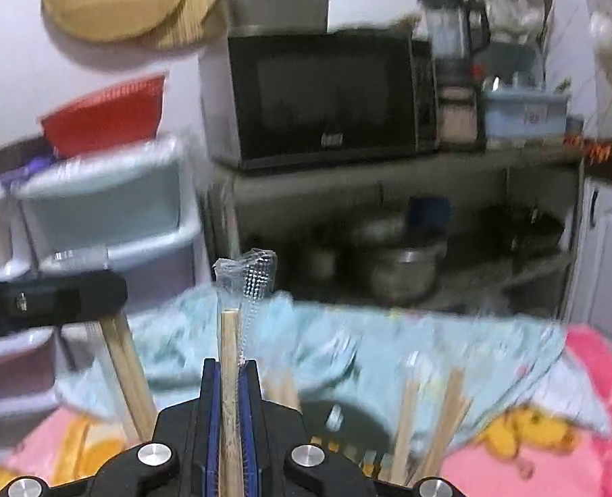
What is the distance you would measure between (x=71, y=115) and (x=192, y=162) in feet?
0.831

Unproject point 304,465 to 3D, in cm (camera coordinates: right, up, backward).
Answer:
(0.1, -4.3, -7.5)

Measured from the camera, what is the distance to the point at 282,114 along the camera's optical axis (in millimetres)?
751

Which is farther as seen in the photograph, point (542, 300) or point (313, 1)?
point (542, 300)

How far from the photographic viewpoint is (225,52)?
2.282 feet

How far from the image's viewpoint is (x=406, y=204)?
1.143 metres

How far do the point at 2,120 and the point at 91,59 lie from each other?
0.288 metres

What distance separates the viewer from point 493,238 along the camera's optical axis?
1.309 meters

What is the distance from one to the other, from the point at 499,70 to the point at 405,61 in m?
0.553

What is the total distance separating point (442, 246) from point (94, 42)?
100.6 centimetres

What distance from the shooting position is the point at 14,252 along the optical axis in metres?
0.705

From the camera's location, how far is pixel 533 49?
3.842ft

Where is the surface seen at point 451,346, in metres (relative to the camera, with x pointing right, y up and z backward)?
(0.220, -0.140, -0.577)

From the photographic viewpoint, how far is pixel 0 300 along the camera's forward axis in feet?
0.322

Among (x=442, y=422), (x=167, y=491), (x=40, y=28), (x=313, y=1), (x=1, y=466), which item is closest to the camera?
(x=167, y=491)

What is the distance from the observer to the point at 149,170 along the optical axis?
2.280ft

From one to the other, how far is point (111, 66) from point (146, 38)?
11.6cm

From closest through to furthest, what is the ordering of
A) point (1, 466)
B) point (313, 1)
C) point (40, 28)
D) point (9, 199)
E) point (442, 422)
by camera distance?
point (442, 422) < point (1, 466) < point (9, 199) < point (313, 1) < point (40, 28)

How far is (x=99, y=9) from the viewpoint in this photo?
2.661ft

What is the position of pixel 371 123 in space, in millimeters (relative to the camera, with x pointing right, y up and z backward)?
(140, 252, -815)

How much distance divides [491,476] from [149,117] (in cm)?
80.4

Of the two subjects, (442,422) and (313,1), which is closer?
(442,422)

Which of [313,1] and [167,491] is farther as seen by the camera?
[313,1]
